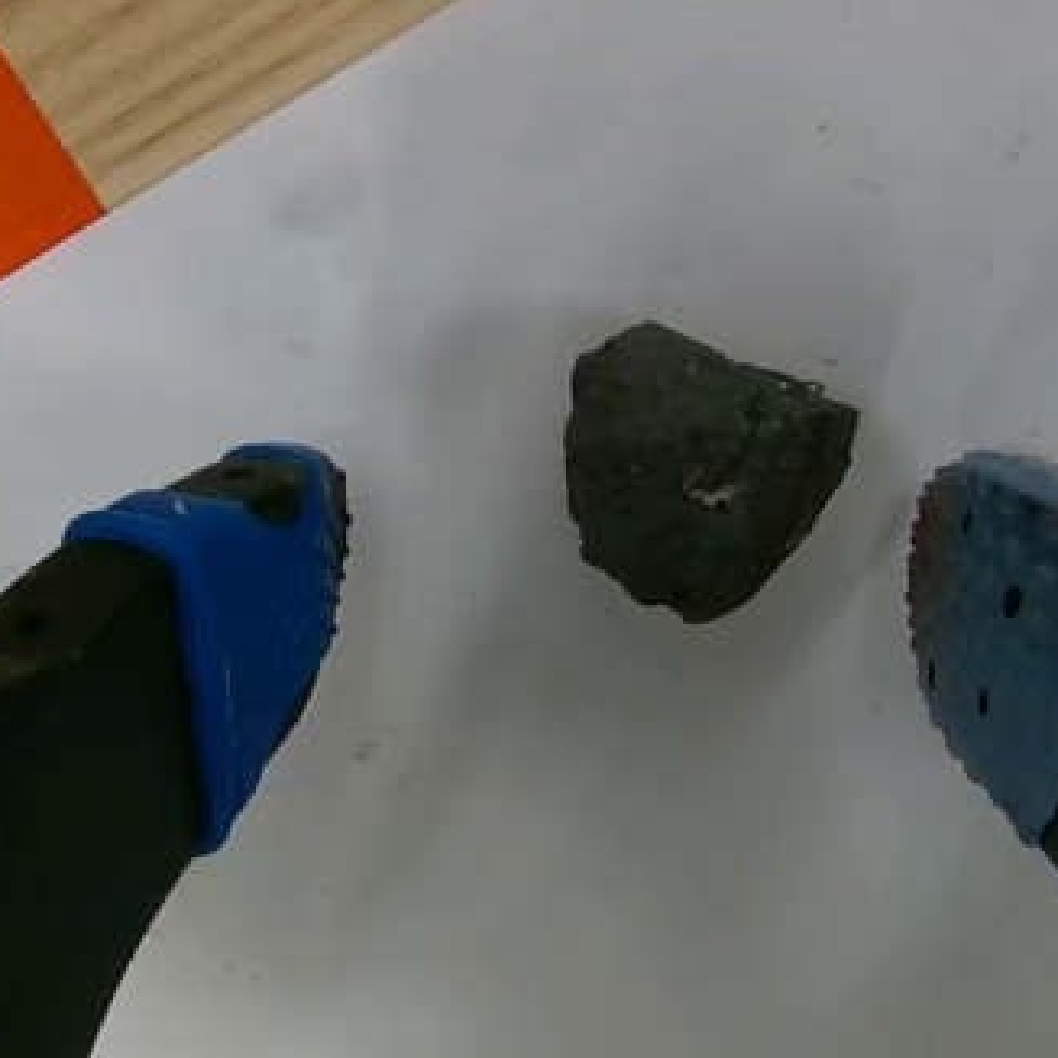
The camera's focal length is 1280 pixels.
(1) To spot the dark grey mineral near the end of an edge-to-edge sweep of the photo, should the sweep begin at the left or right edge?
Solution: Left
(2) Was the camera aimed too far right to have the dark grey mineral centred?
Solution: No
